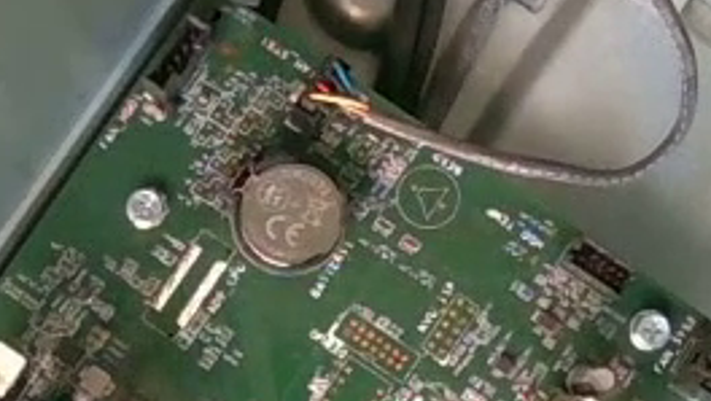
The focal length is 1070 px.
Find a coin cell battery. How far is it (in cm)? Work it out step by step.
Location: (292, 211)
Edges: (238, 215), (346, 215)
Apparent size = 346 - 238 = 108 px
Physical size ≈ 2.1 cm
Depth = focal length · physical size / apparent size = 1070 · 2.1 / 108 = 20.8 cm
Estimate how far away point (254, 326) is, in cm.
20.9
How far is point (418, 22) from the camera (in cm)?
22.1
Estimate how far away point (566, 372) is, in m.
0.208
